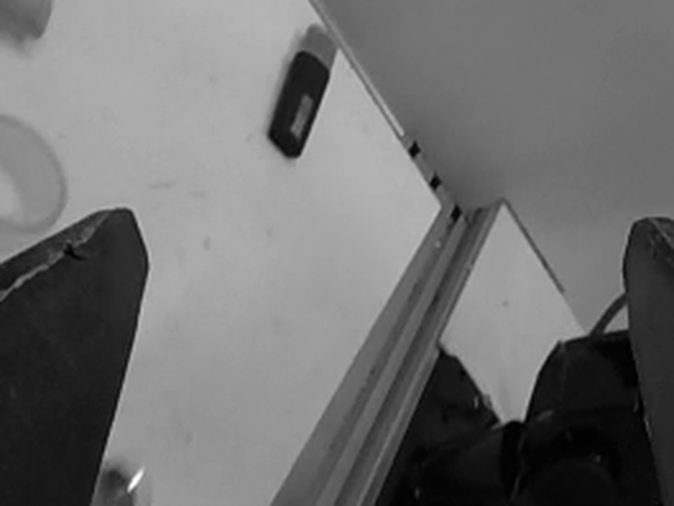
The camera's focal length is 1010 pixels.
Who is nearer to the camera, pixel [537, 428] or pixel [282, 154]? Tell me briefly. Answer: Of the two, pixel [537, 428] and pixel [282, 154], the one nearest the camera is pixel [537, 428].
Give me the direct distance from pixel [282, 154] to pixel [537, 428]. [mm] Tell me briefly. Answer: The direct distance between pixel [282, 154] and pixel [537, 428] works out to 211 millimeters.
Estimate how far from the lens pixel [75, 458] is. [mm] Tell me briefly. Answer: Looking through the camera, pixel [75, 458] is about 128 millimeters away.
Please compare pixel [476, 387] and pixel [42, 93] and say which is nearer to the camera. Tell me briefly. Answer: Comparing pixel [476, 387] and pixel [42, 93], the smaller distance from the camera belongs to pixel [42, 93].
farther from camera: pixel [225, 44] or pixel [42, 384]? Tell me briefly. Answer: When pixel [225, 44] and pixel [42, 384] are compared by camera distance, the farther is pixel [225, 44].
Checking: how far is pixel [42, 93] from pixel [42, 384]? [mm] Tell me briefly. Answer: The Euclidean distance from pixel [42, 93] to pixel [42, 384] measures 353 millimeters.
